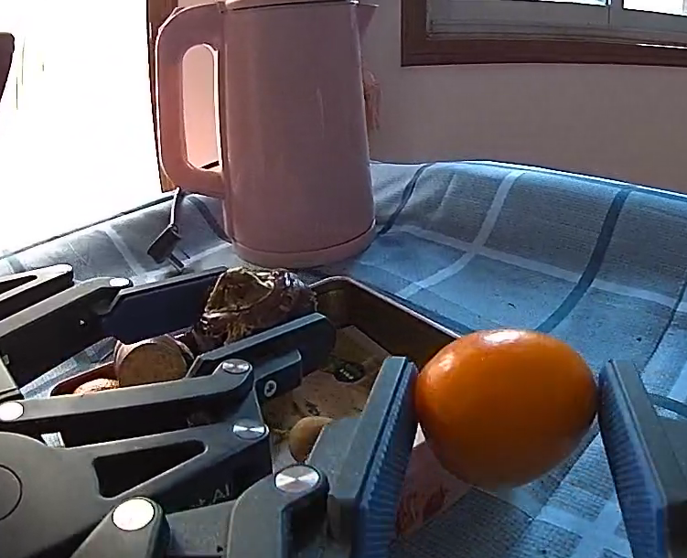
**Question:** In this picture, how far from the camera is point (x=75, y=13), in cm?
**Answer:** 103.9 centimetres

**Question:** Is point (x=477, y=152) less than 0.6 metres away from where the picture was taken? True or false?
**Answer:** false

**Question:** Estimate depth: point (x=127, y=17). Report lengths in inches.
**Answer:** 42.0 inches

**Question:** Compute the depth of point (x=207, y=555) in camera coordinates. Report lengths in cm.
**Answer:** 7.4 centimetres

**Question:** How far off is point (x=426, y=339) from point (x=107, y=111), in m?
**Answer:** 1.096 metres

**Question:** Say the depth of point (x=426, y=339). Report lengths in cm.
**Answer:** 30.5 centimetres

